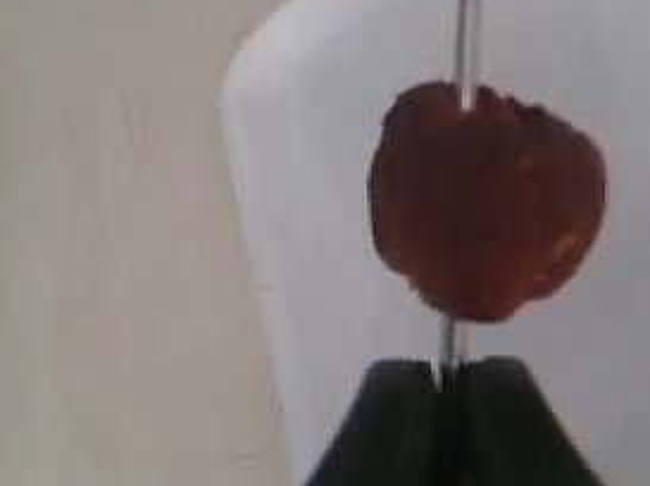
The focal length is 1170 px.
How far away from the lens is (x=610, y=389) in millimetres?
206

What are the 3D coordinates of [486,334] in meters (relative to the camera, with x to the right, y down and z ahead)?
(0.032, 0.018, 0.230)

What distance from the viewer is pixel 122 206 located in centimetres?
34.1

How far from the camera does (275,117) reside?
316 millimetres

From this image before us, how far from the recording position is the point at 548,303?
225 mm

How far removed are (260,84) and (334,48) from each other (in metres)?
0.02

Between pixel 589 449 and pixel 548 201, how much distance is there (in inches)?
3.99

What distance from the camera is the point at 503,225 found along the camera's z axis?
4.33 inches

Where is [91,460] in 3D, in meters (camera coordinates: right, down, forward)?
(-0.053, 0.049, 0.284)

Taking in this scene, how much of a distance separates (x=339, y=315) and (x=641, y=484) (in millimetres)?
85

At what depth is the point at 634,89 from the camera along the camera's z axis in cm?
24.3

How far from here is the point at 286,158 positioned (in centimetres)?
30.3

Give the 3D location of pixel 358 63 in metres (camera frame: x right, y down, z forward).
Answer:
(0.009, -0.048, 0.309)

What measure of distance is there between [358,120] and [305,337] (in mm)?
64

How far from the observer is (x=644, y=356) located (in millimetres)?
206

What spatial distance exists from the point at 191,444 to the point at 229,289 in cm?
4.0

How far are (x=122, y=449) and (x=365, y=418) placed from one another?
186mm

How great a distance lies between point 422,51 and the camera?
29.5 cm
